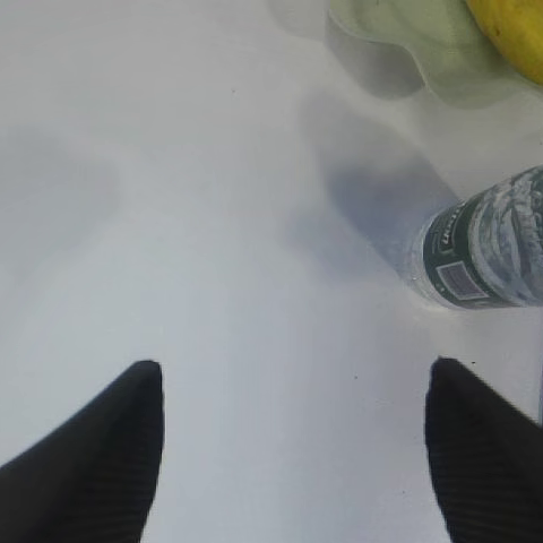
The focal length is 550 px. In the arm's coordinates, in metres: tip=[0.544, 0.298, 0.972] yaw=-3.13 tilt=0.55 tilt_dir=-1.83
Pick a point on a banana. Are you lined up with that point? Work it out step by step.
Banana: pixel (528, 39)
Where the gripper would land: (233, 366)
Error right in the image ≈ 0.154 m
Error up in the image ≈ 0.180 m
Image right, in the arm's axes = (cos(yaw), sin(yaw)) = (cos(-3.13), sin(-3.13)) = (-1.000, -0.012)
Image up, in the arm's axes = (-sin(yaw), cos(yaw)) = (0.012, -1.000)
Move = error right * image right + error up * image up = 0.154 * (-1.000, -0.012) + 0.180 * (0.012, -1.000) = (-0.152, -0.182) m
Goal = tip + move = (0.544, 0.298) + (-0.152, -0.182) = (0.392, 0.116) m
Distance to move = sqrt((-0.152)^2 + (-0.182)^2) = 0.237 m
Lined up (within 0.02 m)? 0.237 >= 0.02, so no
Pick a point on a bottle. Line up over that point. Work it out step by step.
Bottle: pixel (534, 250)
Where the gripper would land: (233, 366)
Error right in the image ≈ 0.107 m
Error up in the image ≈ 0.049 m
Image right, in the arm's axes = (cos(yaw), sin(yaw)) = (cos(-3.13), sin(-3.13)) = (-1.000, -0.012)
Image up, in the arm's axes = (-sin(yaw), cos(yaw)) = (0.012, -1.000)
Move = error right * image right + error up * image up = 0.107 * (-1.000, -0.012) + 0.049 * (0.012, -1.000) = (-0.106, -0.050) m
Goal = tip + move = (0.544, 0.298) + (-0.106, -0.050) = (0.438, 0.248) m
Distance to move = sqrt((-0.106)^2 + (-0.050)^2) = 0.117 m
Lined up already (within 0.02 m)? 0.117 >= 0.02, so no
